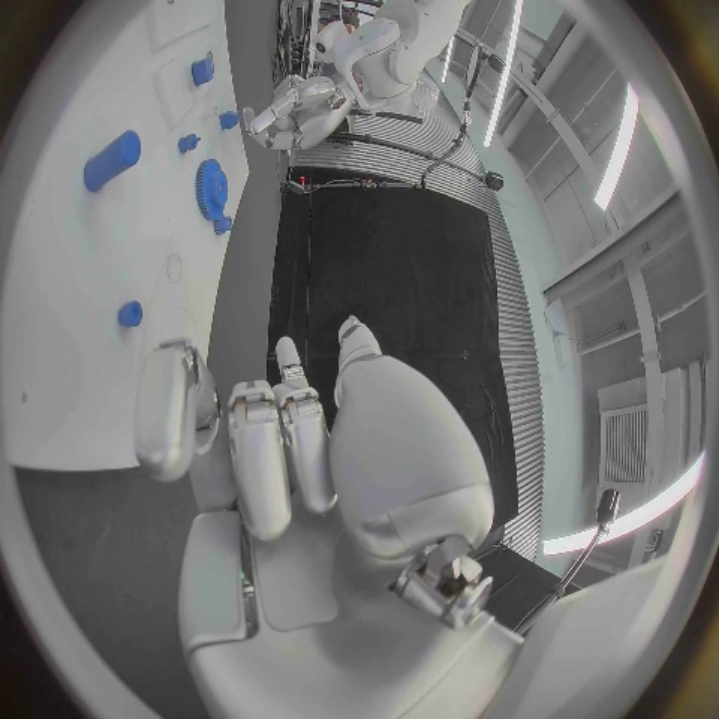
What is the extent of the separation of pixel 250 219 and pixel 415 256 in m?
0.865

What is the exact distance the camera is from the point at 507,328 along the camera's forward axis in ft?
3.724

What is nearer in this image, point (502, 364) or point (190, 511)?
point (190, 511)

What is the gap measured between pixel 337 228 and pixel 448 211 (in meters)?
0.714

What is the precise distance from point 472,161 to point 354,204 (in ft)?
5.283

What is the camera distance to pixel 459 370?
1.008 m

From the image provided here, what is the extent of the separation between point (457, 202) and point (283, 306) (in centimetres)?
119.1

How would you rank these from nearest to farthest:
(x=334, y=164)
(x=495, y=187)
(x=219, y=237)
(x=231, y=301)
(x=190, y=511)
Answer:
1. (x=190, y=511)
2. (x=219, y=237)
3. (x=231, y=301)
4. (x=495, y=187)
5. (x=334, y=164)

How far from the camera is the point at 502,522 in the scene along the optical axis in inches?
36.59

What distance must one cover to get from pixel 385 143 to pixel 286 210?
54.2 centimetres

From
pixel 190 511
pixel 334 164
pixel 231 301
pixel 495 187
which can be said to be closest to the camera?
pixel 190 511

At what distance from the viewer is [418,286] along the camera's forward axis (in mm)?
984

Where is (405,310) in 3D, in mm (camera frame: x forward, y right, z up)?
(964, 259, 188)

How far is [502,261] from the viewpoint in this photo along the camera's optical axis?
1.215 meters

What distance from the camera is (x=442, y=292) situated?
3.321ft

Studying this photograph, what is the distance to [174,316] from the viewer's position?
14.9 cm

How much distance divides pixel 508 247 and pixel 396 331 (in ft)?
4.175

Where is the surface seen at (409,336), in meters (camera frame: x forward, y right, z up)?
(0.963, 0.279, 0.087)

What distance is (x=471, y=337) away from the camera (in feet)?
3.412

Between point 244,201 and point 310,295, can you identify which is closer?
point 244,201

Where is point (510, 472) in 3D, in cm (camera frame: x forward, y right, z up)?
(99.8, 102.5, -59.5)

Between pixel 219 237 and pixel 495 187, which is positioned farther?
pixel 495 187

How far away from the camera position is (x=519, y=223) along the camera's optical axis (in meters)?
1.403
